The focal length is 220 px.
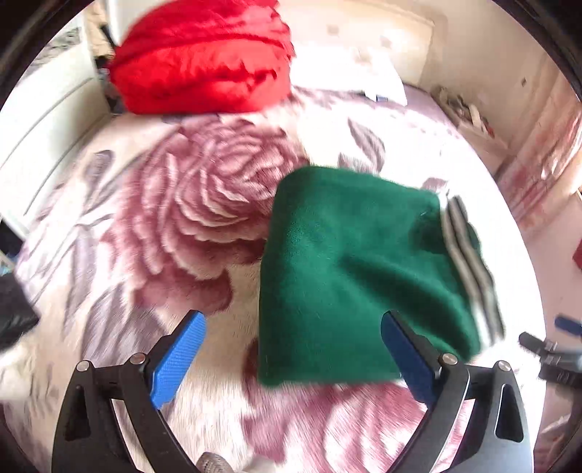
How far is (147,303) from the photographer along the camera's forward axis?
0.919ft

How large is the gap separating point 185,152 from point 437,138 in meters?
0.82

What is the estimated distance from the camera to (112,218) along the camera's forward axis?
1.176 ft

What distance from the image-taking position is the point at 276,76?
0.51 metres

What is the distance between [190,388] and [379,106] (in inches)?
39.10

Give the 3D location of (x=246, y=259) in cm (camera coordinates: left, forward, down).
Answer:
(6.9, 32.9, 1.7)

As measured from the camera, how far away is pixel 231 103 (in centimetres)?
52.3

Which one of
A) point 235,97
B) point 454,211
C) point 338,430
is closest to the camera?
point 338,430

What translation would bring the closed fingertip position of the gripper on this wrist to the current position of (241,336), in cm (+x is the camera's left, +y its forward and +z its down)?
(6.7, 14.3, 8.0)

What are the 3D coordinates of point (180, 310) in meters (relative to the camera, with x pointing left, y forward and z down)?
(0.158, 0.281, 0.088)

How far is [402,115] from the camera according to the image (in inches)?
26.66

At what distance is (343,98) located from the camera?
700 millimetres

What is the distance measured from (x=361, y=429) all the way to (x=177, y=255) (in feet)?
1.22

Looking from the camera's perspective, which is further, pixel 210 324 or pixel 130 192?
pixel 130 192

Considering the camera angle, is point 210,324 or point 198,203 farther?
point 198,203

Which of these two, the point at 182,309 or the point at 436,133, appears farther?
the point at 436,133

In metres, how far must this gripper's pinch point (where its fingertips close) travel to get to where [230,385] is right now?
0.19

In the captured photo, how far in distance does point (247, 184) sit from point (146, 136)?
1.446 ft

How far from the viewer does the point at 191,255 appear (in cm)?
32.8

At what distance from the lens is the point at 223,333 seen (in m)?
0.27

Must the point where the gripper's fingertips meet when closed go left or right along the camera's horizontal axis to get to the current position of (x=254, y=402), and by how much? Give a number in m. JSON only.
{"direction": "left", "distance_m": 0.047}

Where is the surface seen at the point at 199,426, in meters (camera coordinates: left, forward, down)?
(0.120, 0.201, 0.229)

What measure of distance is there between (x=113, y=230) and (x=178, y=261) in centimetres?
19.0

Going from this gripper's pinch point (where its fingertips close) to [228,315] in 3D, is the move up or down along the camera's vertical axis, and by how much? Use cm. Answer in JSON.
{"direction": "down", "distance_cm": 5.6}

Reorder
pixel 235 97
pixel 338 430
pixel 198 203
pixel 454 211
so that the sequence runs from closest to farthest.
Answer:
pixel 338 430 < pixel 454 211 < pixel 198 203 < pixel 235 97

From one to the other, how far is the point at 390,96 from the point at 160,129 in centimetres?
86.4

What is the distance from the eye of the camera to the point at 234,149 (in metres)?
0.47
